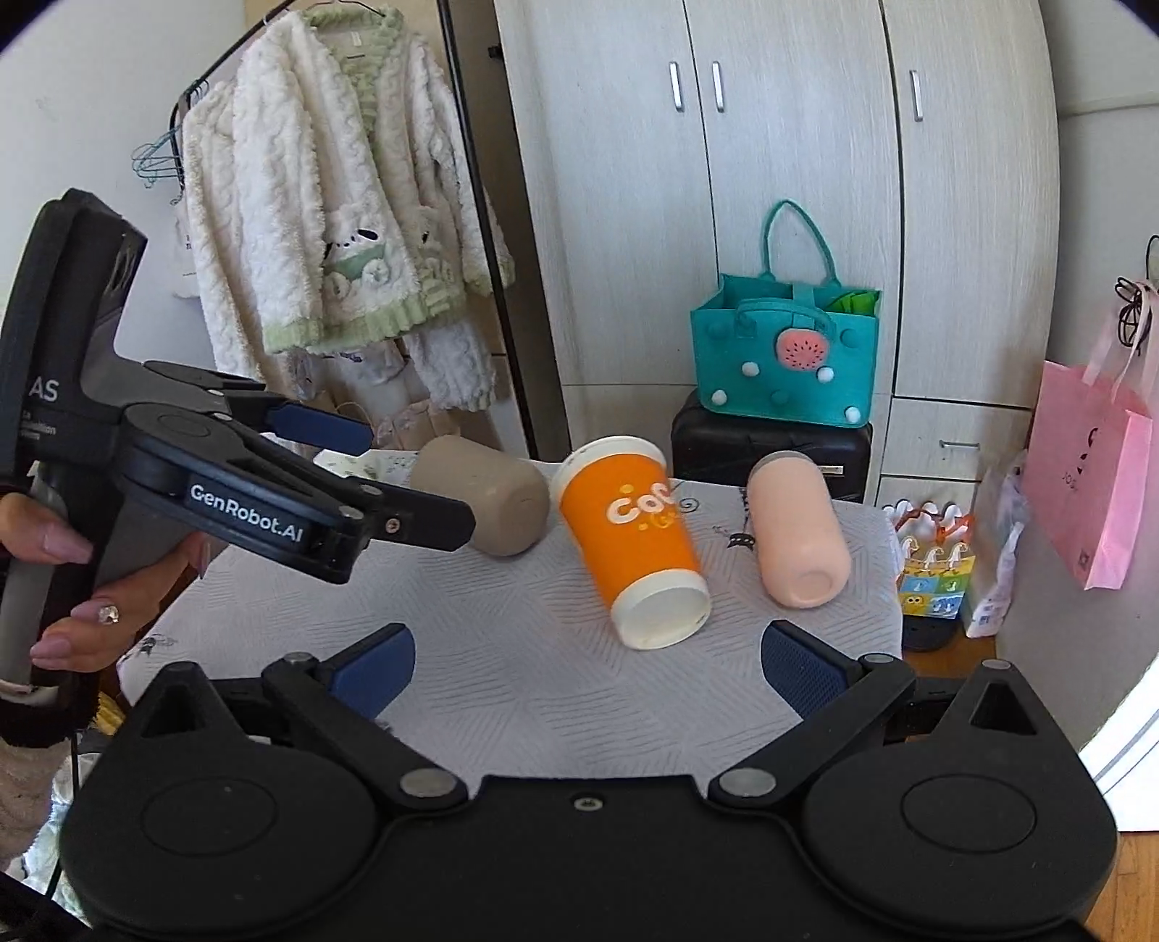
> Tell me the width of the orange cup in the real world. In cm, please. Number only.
6.9
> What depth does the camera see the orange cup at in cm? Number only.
32.4
